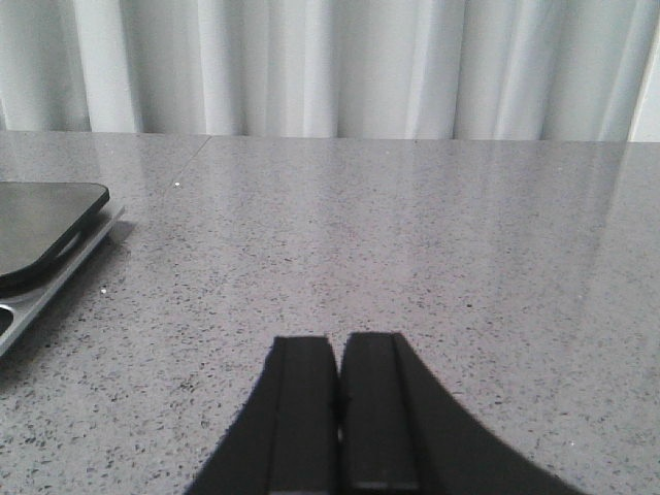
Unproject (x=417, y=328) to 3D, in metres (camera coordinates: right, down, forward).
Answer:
(0.052, 0.053, 0.292)

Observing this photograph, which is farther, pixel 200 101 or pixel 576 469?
pixel 200 101

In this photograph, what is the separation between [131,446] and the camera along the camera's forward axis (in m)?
0.212

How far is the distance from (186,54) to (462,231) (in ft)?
1.494

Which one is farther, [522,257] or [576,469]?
[522,257]

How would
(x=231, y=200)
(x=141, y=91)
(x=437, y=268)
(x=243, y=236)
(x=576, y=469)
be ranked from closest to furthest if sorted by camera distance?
1. (x=576, y=469)
2. (x=437, y=268)
3. (x=243, y=236)
4. (x=231, y=200)
5. (x=141, y=91)

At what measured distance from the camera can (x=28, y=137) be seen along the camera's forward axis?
629 millimetres

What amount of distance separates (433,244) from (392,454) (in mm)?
327

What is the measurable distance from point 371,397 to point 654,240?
410mm

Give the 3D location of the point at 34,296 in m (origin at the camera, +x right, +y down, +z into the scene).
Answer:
(-0.154, 0.032, 0.270)

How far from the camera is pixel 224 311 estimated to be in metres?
0.302

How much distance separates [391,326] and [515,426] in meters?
0.086

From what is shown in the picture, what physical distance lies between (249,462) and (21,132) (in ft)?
2.325

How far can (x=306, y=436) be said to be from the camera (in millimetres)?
76

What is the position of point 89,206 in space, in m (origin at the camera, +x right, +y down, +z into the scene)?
(-0.160, -0.019, 0.345)

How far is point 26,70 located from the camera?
65.9 centimetres

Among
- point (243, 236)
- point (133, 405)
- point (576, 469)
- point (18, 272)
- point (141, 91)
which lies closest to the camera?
point (576, 469)

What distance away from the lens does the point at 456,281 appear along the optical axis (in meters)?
0.342

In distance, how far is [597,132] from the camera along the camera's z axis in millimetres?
696

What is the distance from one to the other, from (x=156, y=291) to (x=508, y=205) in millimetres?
321

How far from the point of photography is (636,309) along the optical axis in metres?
0.316

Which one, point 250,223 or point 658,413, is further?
point 250,223

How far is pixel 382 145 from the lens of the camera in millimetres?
656
